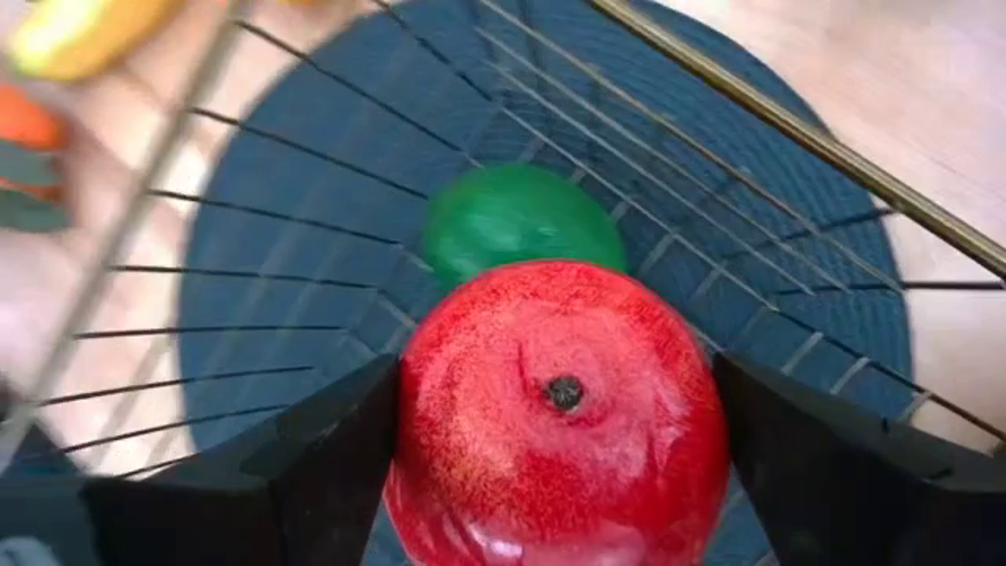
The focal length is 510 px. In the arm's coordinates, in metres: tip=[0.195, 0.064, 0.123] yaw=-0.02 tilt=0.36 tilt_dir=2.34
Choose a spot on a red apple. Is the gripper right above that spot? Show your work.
Red apple: pixel (558, 415)
Spot straight below the gripper: (554, 371)
Offset right in the picture: about 0.004 m
Offset up in the picture: about -0.001 m
Picture right, in the arm's axes = (cos(yaw), sin(yaw)) = (cos(-0.02), sin(-0.02)) = (1.000, -0.020)
Picture up, in the arm's axes = (-sin(yaw), cos(yaw)) = (0.020, 1.000)
Move = offset right * picture right + offset up * picture up = 0.004 * (1.000, -0.020) + (-0.001) * (0.020, 1.000) = (0.004, -0.001) m
New position = tip + move = (0.195, 0.064) + (0.004, -0.001) = (0.199, 0.063) m
Length of the move = sqrt(0.004^2 + (-0.001)^2) = 0.004 m
Lined up (within 0.02 m)? 0.004 < 0.02, so yes
